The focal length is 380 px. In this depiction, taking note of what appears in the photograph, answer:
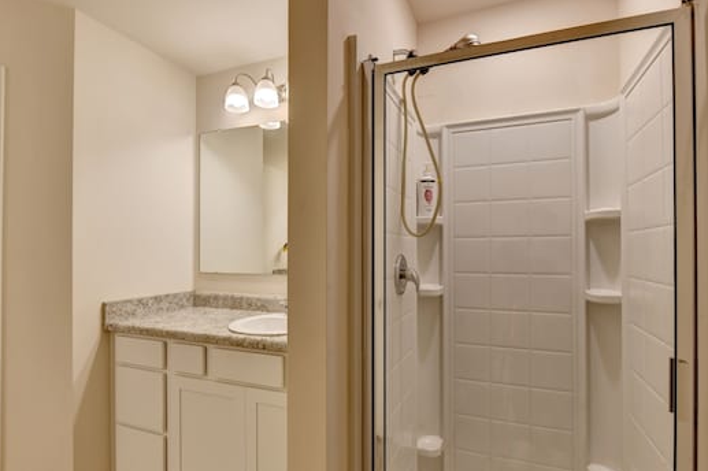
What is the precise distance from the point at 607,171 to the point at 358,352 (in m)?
1.13

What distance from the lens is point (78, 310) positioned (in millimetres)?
1770

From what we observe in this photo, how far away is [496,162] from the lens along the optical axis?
5.28ft

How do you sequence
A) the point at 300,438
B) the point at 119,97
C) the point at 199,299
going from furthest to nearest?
the point at 199,299 > the point at 119,97 > the point at 300,438

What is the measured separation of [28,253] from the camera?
1720mm

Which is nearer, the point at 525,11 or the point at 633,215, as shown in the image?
the point at 633,215

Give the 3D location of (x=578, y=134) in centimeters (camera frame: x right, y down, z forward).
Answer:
(88, -39, 151)

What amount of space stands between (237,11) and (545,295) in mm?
1910

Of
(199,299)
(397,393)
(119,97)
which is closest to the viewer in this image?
(397,393)

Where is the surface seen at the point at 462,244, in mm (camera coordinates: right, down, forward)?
(461, 40, 1635)

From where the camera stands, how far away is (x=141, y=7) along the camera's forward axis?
182 centimetres

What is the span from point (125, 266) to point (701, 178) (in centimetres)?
234

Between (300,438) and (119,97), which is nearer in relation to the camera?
(300,438)

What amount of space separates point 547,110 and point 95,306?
7.34 feet

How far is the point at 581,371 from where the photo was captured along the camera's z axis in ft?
4.92

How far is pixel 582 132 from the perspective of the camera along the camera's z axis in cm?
150

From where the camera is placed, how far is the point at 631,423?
1302 millimetres

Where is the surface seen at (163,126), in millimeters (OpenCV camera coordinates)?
(-1127, -642, 2263)

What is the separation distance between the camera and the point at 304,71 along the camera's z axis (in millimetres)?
1140

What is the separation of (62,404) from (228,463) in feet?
2.76

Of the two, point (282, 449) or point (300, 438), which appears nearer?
point (300, 438)

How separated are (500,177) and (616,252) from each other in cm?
51

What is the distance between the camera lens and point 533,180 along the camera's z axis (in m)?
1.57
